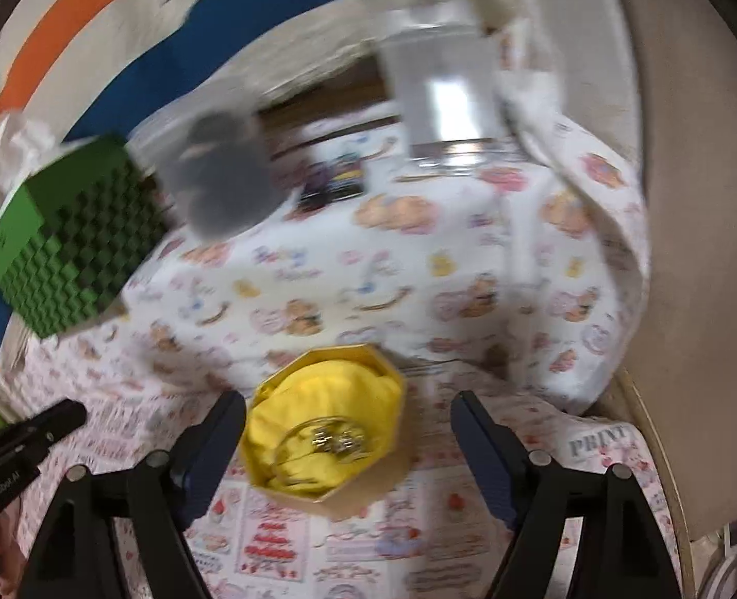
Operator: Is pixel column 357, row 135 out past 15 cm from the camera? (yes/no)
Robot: yes
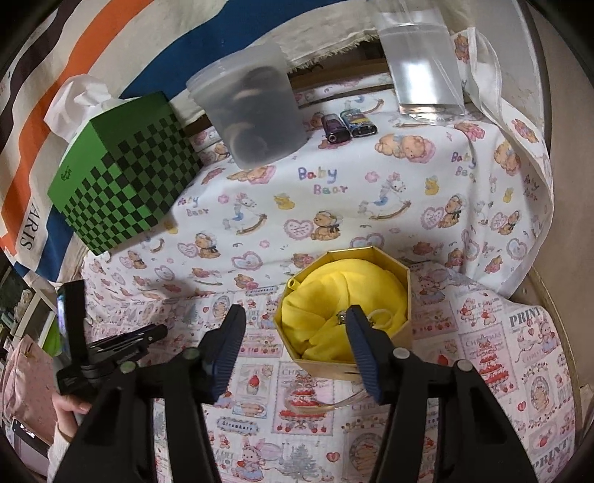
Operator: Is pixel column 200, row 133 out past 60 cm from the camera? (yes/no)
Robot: no
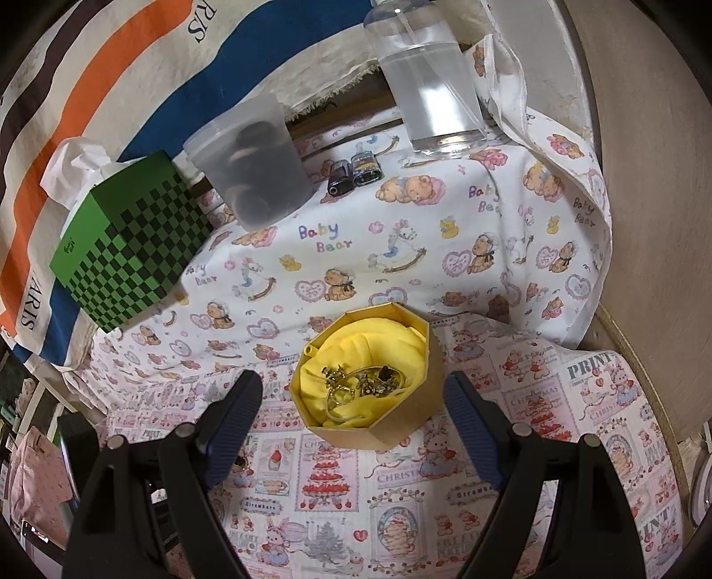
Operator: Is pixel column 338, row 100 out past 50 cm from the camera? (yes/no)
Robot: no
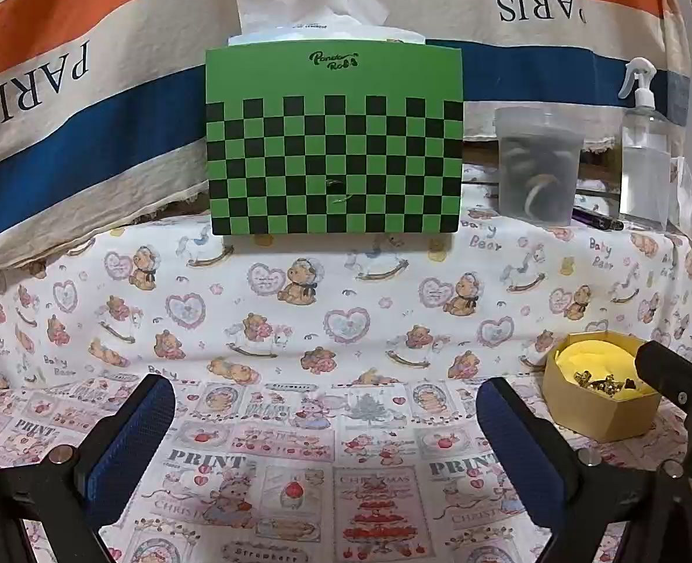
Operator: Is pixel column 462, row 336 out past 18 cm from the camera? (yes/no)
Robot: yes
